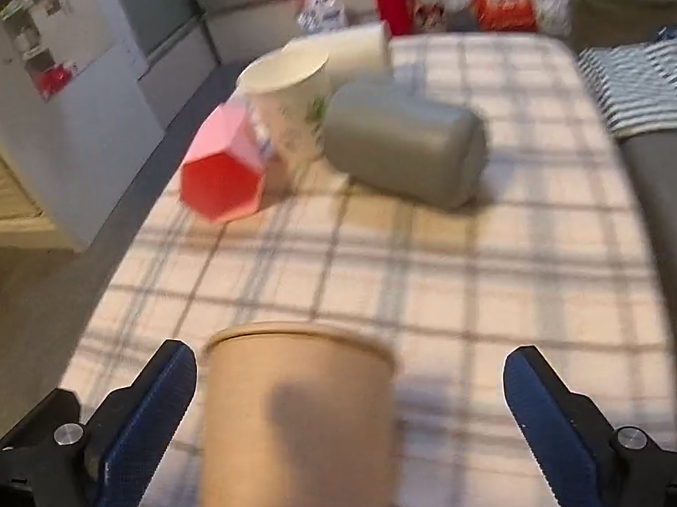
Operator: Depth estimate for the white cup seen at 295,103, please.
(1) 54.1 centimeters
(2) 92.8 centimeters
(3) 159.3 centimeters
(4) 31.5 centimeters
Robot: (4)
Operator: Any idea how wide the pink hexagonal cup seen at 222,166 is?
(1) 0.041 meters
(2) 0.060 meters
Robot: (2)
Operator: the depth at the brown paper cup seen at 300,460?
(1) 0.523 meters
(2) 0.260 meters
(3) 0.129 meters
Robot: (3)
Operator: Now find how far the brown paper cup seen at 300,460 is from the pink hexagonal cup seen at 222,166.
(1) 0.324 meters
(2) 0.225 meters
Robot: (2)
